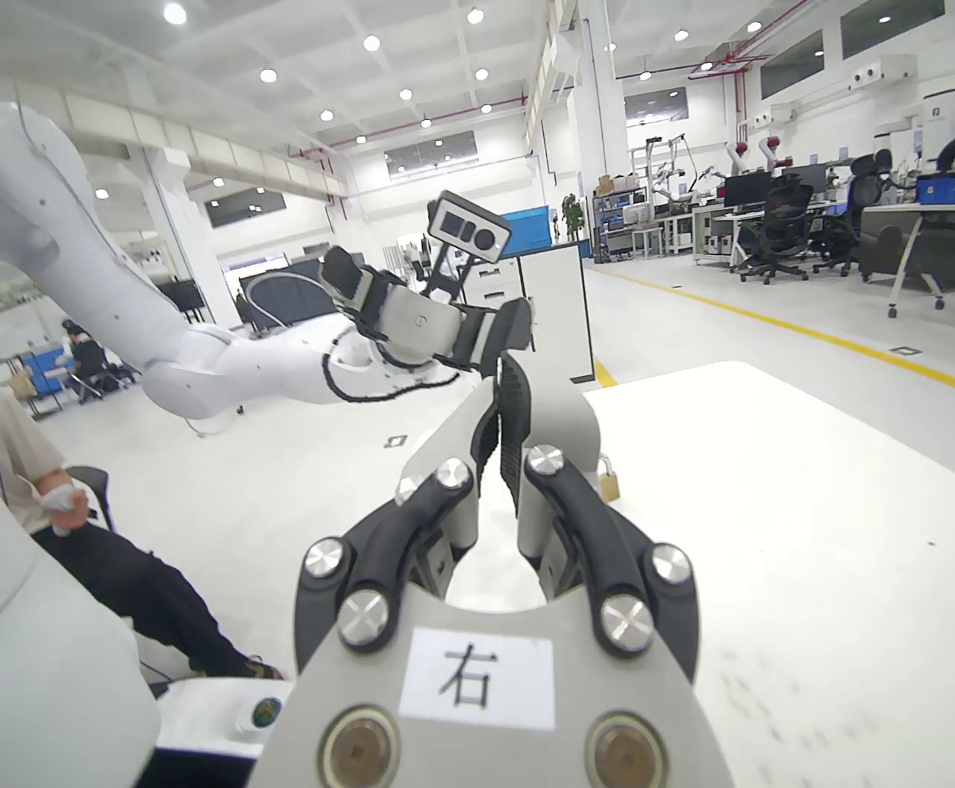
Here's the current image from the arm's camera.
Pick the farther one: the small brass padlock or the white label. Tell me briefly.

The small brass padlock.

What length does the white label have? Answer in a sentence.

My estimate is 0.022 meters.

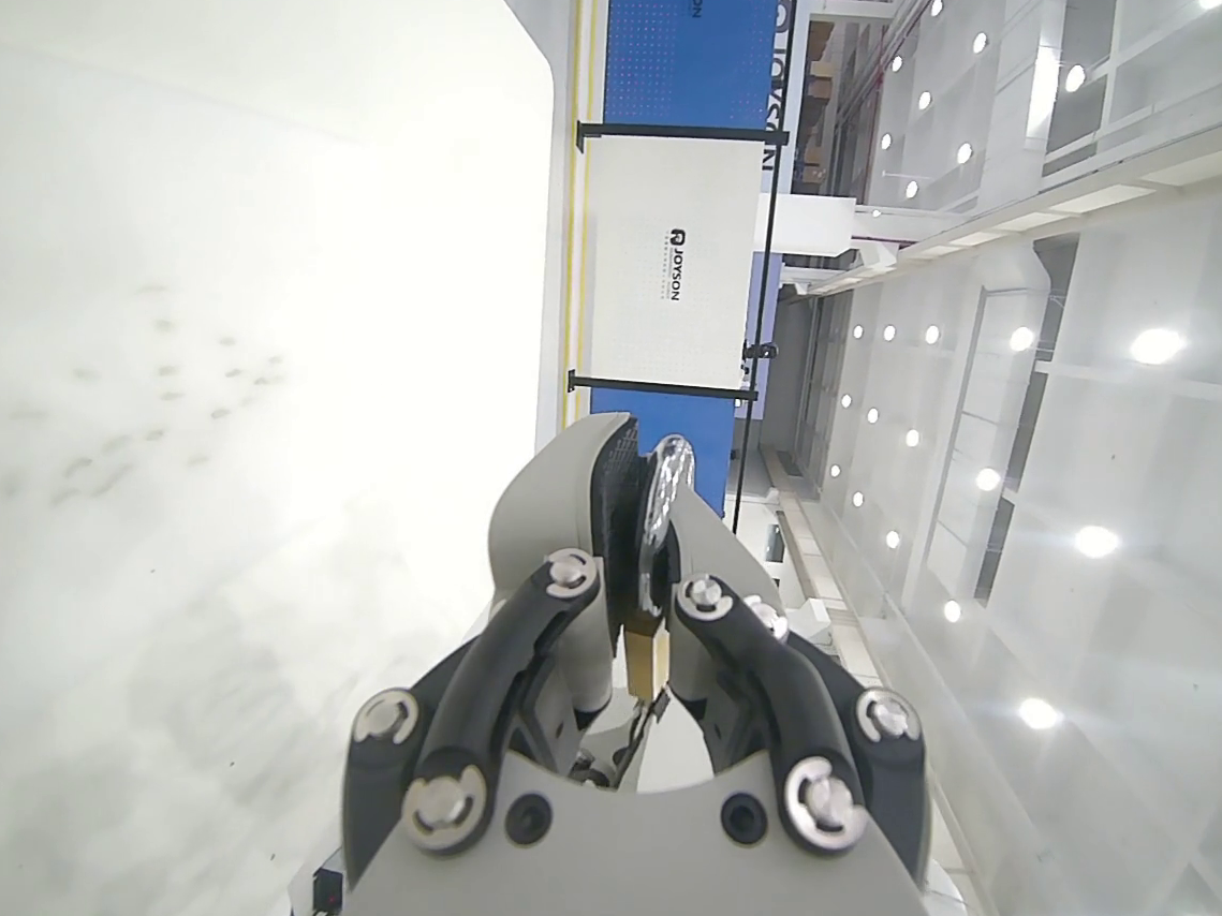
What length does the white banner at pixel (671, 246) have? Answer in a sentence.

My estimate is 1.474 meters.

